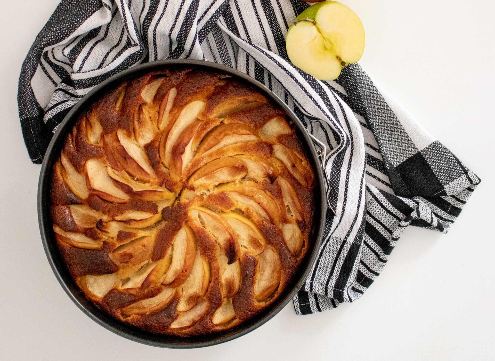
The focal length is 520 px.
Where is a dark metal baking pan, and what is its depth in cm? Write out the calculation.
Pixel: (134, 330)
Edge pixels: (39, 178), (313, 261)
Size in the image = √((313 − 39)² + (261 − 178)²) = 286 px
Physical size ≈ 25.9 cm
Distance = focal length × physical size ÷ size in the image = 520 × 25.9 ÷ 286 = 47.1 cm
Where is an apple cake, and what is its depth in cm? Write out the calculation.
Pixel: (183, 202)
Edge pixels: (159, 333), (205, 69)
Size in the image = √((205 − 159)² + (333 − 69)²) = 268 px
Physical size ≈ 24.4 cm
Distance = focal length × physical size ÷ size in the image = 520 × 24.4 ÷ 268 = 47.3 cm
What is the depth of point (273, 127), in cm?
48.3
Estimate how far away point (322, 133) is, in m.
0.542
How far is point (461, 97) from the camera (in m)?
0.568
